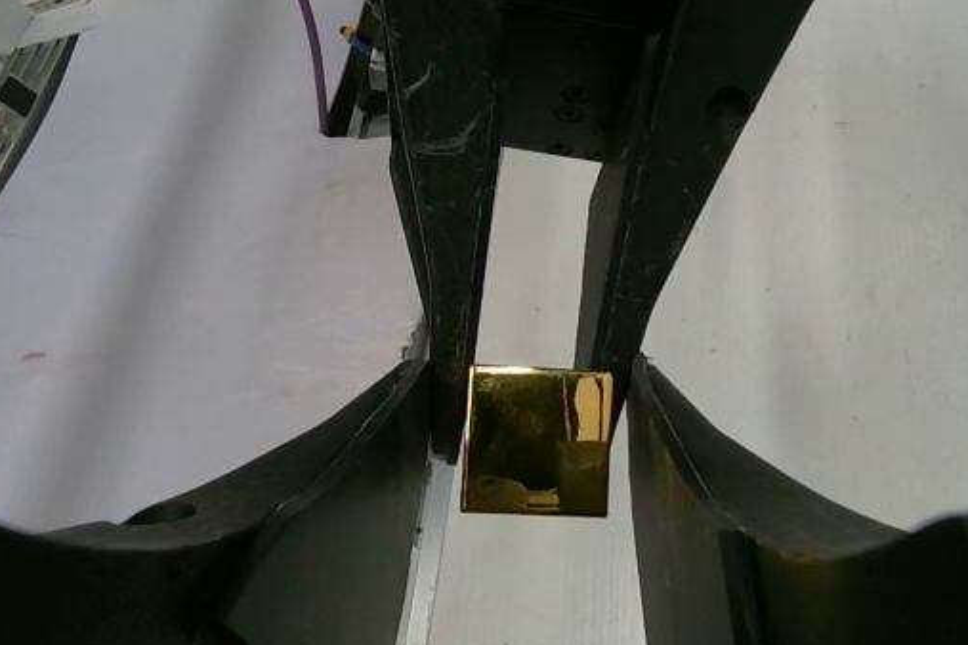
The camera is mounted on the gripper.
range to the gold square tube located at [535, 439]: 5.5 in
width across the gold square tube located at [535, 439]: 1.1 in
